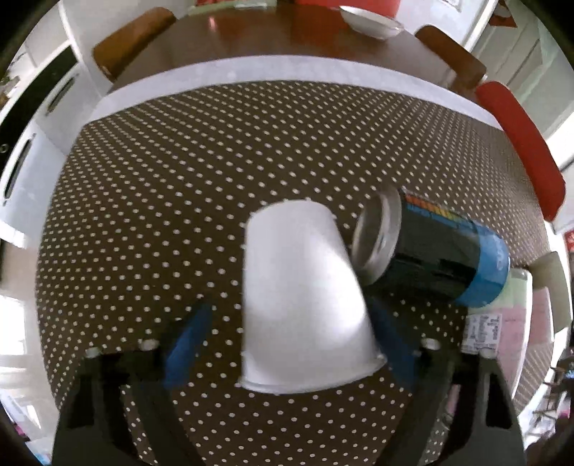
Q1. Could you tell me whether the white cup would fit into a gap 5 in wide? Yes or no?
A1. yes

